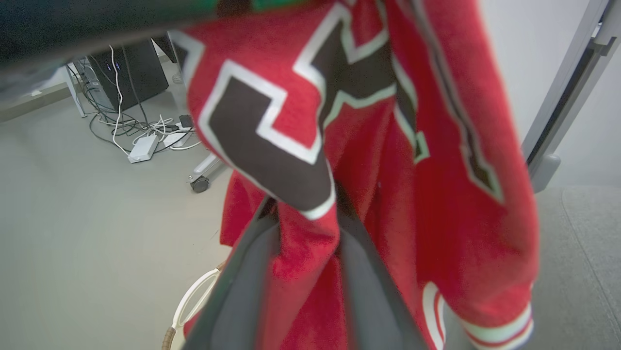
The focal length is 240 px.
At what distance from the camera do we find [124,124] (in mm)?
1437

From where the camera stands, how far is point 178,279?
619 mm

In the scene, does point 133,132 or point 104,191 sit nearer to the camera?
point 104,191

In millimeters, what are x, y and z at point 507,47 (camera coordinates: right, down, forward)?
(408, -259, 462)

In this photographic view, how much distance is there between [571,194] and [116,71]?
2.134 metres

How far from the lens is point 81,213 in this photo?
0.854 meters

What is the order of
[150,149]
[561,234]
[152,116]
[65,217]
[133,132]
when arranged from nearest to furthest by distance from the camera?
[561,234] → [65,217] → [150,149] → [133,132] → [152,116]

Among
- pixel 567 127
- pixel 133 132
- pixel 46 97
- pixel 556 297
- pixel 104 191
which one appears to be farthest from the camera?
pixel 46 97

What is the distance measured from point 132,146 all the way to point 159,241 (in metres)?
0.766

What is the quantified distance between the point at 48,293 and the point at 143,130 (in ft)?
3.195

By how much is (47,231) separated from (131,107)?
112.6cm

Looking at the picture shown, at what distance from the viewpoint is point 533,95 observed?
0.491 m

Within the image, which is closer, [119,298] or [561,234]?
[561,234]

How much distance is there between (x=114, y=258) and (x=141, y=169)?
479 millimetres

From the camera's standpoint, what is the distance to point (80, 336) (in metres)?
0.521

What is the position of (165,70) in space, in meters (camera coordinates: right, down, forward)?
(-1.314, -0.944, 2.126)

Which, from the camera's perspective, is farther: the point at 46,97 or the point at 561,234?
the point at 46,97

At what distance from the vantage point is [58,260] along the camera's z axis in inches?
27.29

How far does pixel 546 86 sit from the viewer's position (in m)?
0.474

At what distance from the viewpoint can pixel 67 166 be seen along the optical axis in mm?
1135

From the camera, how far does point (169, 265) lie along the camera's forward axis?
65.4 cm

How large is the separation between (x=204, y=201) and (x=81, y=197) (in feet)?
1.823

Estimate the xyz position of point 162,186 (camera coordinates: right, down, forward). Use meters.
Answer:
(-0.587, 0.051, 0.939)
